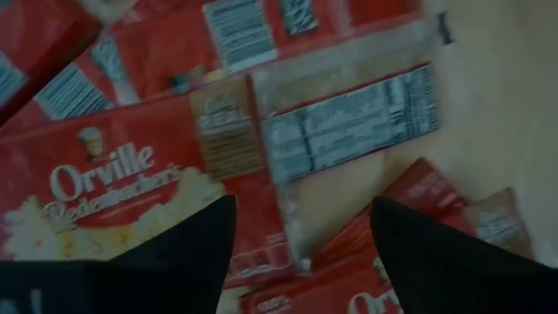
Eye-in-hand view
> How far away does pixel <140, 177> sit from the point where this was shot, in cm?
14.4 cm.
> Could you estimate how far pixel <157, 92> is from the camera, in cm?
14.3 cm.
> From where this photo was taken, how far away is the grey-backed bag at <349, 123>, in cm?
15.8 cm.
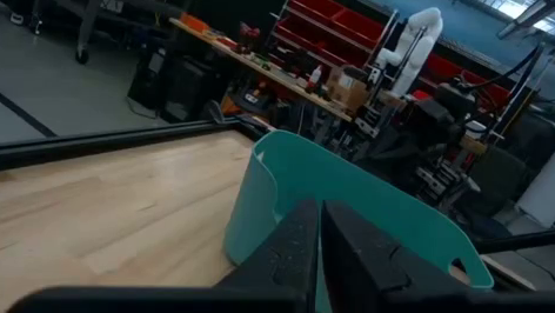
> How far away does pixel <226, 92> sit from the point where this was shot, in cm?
355.0 cm.
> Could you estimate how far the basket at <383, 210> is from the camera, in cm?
51.4 cm.
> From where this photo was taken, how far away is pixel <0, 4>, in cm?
385.8 cm.
